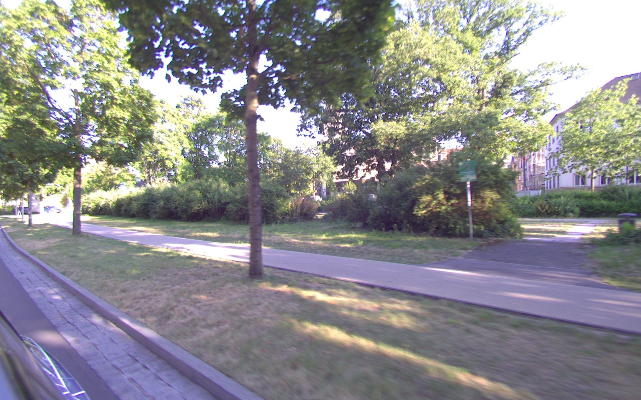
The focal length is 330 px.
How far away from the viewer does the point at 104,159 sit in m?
12.0

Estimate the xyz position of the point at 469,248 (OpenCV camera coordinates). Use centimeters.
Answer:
(348, 110, 753)

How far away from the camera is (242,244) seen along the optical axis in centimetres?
1107

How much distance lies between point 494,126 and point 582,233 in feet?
47.7

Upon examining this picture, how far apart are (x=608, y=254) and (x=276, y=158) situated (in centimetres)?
7360

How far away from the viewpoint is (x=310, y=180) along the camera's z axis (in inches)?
2978

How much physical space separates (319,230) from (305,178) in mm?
52113

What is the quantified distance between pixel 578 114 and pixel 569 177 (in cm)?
1205

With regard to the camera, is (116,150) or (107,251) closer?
(107,251)

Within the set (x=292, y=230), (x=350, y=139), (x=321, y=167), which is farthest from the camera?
(x=321, y=167)

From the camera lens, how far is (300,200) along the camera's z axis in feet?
50.4

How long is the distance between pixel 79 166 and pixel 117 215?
62.6 ft

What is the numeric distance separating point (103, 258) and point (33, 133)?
25.8 ft

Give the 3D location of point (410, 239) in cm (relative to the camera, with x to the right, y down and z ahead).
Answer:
(260, 109, 907)

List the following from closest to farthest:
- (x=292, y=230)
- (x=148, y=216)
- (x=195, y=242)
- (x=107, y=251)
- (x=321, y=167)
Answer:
(x=107, y=251) < (x=195, y=242) < (x=292, y=230) < (x=148, y=216) < (x=321, y=167)

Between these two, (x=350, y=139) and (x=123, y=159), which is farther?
(x=350, y=139)

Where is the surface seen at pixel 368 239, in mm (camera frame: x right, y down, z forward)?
(1559, 1159, 9752)

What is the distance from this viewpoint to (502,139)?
2947 centimetres

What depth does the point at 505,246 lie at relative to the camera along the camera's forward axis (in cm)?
765

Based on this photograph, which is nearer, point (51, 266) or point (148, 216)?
point (51, 266)

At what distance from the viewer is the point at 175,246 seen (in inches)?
428

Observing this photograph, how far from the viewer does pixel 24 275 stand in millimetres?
7472

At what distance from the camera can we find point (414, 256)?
291 inches
